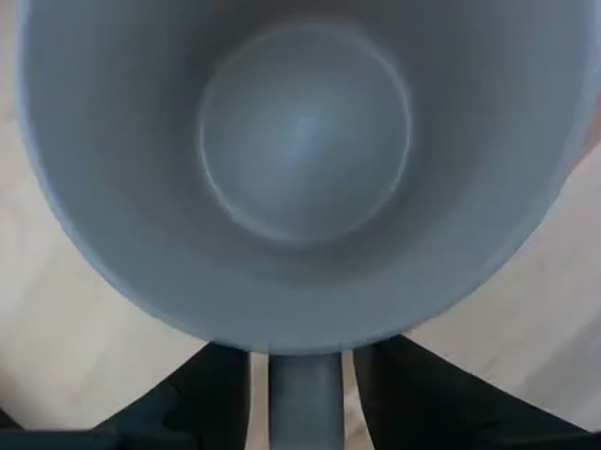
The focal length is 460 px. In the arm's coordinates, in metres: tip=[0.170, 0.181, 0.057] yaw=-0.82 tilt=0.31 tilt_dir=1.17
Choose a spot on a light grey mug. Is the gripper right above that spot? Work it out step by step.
Light grey mug: at (304, 154)
Where the gripper would land: (300, 340)
Gap right in the picture ≈ 0.001 m
Gap up in the picture ≈ 0.046 m
Picture right, in the arm's axes = (cos(yaw), sin(yaw)) = (cos(-0.82), sin(-0.82)) = (0.682, -0.731)
Picture up, in the arm's axes = (-sin(yaw), cos(yaw)) = (0.731, 0.682)
Move = gap right · picture right + gap up · picture up = 0.001 · (0.682, -0.731) + 0.046 · (0.731, 0.682) = (0.034, 0.031) m
New position = tip + move = (0.170, 0.181) + (0.034, 0.031) = (0.204, 0.212) m
Distance to move = √(0.034² + 0.031²) = 0.046 m
Lined up (within 0.02 m)? 0.046 ≥ 0.02, so no
